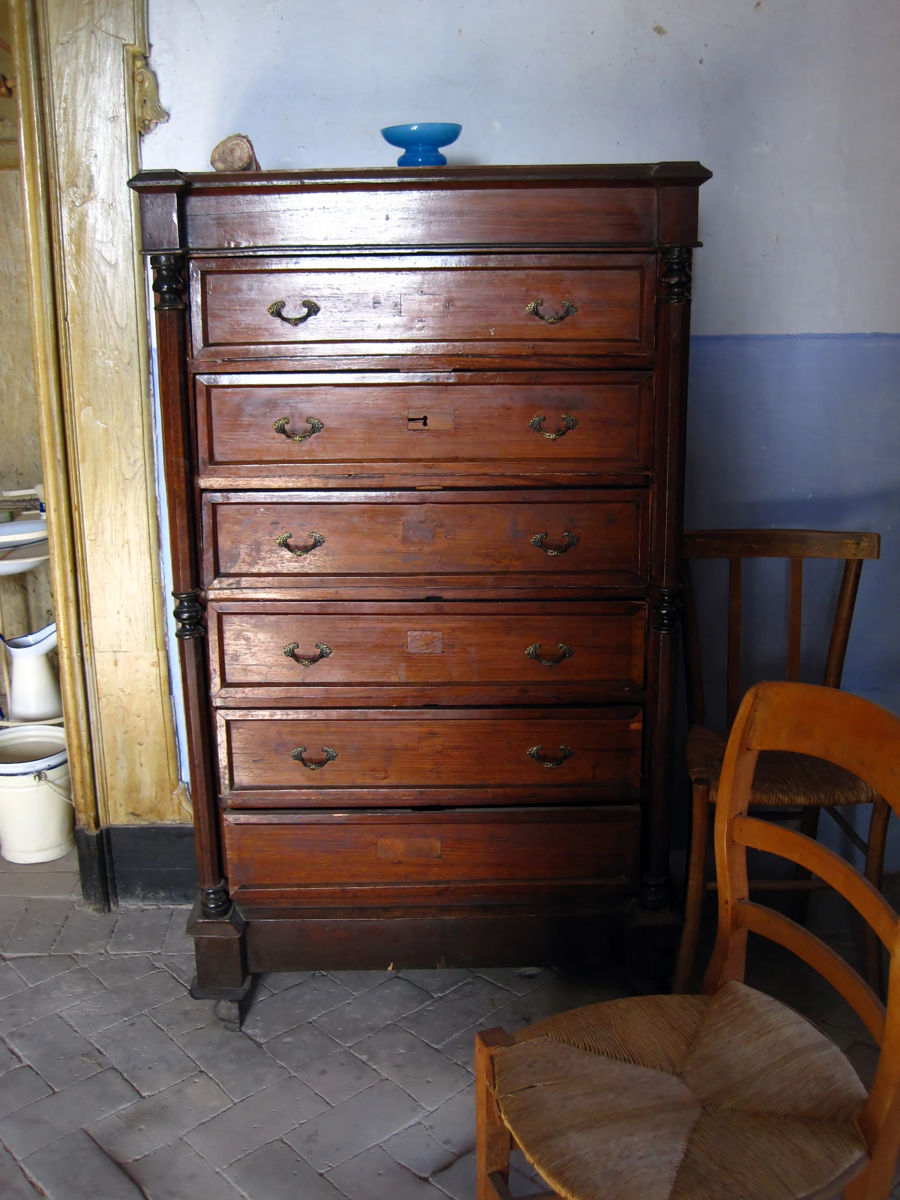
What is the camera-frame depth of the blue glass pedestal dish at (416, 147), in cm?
222.3
